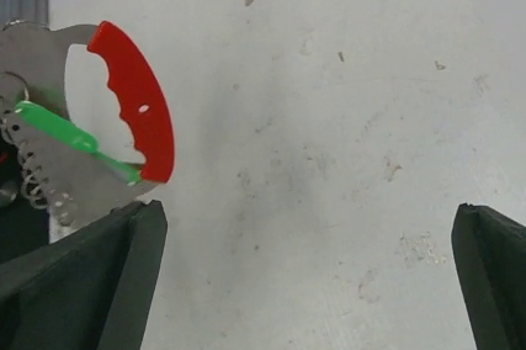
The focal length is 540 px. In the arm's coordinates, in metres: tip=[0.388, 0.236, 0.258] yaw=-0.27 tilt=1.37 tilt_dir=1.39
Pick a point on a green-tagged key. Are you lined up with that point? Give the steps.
Green-tagged key: at (51, 125)
Going straight down, the gripper lands at: (456, 336)
Offset right in the image ≈ -0.181 m
Offset up in the image ≈ 0.097 m
Image right, in the arm's axes = (cos(yaw), sin(yaw)) = (cos(-0.27), sin(-0.27)) = (0.964, -0.267)
Image up, in the arm's axes = (-sin(yaw), cos(yaw)) = (0.267, 0.964)
Move = offset right × image right + offset up × image up = -0.181 × (0.964, -0.267) + 0.097 × (0.267, 0.964) = (-0.149, 0.142) m
Goal = tip + move = (0.388, 0.236) + (-0.149, 0.142) = (0.239, 0.378) m
Distance to move = √((-0.149)² + 0.142²) = 0.206 m
Lined up (within 0.02 m)? 0.206 ≥ 0.02, so no
